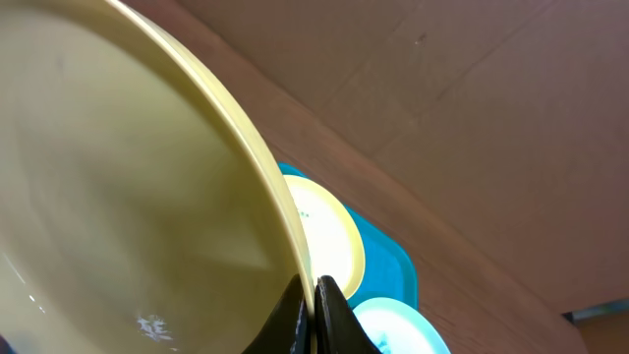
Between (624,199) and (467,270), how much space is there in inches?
12.26

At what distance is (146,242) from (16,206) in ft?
0.206

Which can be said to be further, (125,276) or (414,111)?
(414,111)

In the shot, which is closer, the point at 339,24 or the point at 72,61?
the point at 72,61

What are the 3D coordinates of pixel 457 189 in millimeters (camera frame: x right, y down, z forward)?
(307, 28, 670)

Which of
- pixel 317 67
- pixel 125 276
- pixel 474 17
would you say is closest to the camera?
pixel 125 276

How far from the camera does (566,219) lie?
2.116 ft

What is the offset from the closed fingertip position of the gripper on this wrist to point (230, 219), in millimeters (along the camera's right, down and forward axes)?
(-29, -19, 18)

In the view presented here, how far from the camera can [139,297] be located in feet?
0.462

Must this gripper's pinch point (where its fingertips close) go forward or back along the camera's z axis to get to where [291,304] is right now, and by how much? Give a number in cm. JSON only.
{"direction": "back", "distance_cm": 2.1}

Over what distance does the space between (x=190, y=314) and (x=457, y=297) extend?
0.567 metres

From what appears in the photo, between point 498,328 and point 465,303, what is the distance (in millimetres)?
93

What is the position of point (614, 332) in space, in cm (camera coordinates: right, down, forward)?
(70.8, 36.7, 74.2)

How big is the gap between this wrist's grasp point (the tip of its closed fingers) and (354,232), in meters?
0.389

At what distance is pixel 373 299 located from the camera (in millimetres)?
415

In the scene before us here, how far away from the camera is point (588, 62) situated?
1.601 feet

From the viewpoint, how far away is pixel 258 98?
22.41 inches

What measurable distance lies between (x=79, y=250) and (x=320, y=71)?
1.745 feet

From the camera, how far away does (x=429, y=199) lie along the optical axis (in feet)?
2.306

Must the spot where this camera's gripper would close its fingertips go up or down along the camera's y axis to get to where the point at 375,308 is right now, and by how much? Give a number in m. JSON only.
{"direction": "down", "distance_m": 0.140}

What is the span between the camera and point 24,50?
110 millimetres

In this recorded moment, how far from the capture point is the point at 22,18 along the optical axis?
0.103m

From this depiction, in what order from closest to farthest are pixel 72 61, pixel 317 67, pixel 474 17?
pixel 72 61 → pixel 474 17 → pixel 317 67

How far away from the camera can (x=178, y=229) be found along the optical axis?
123 mm

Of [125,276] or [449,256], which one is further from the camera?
[449,256]

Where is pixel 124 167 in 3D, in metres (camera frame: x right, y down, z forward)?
(-0.071, -0.003, 0.120)

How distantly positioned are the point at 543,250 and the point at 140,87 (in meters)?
0.847
